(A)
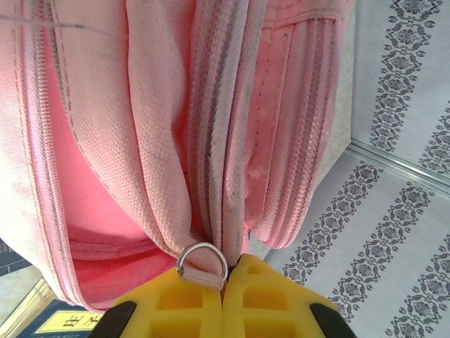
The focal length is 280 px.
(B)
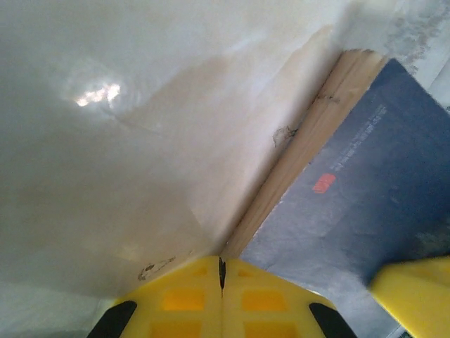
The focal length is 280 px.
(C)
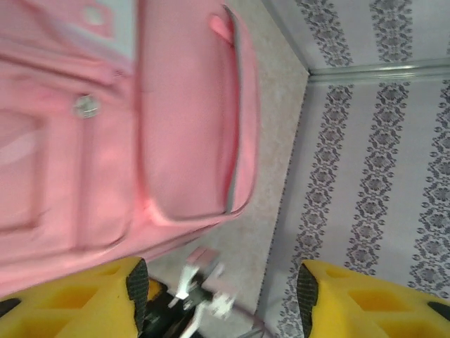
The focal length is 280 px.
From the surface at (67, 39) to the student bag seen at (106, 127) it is 58 mm.
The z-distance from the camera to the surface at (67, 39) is 171 mm.
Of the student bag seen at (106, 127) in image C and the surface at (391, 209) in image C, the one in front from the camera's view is the student bag seen at (106, 127) in image C.
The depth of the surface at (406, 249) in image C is 623 mm.
